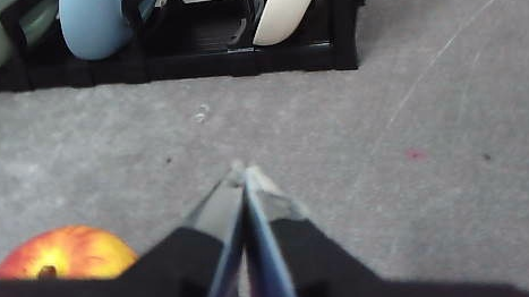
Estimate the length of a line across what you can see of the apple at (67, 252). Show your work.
Actual size ≈ 5.5 cm
Opposite edges: (9, 254), (134, 250)
Size in pixels = √((134 − 9)² + (254 − 250)²) = 125 px
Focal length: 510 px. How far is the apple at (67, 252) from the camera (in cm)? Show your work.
Depth = focal length × actual size / size in pixels = 510 × 5.5 / 125 = 22.4 cm
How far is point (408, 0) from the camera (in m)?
0.452
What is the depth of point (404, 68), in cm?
37.0
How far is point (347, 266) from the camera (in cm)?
8.3
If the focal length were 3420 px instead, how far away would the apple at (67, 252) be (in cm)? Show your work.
Depth = focal length × actual size / size in pixels = 3420 × 5.5 / 125 = 150.5 cm
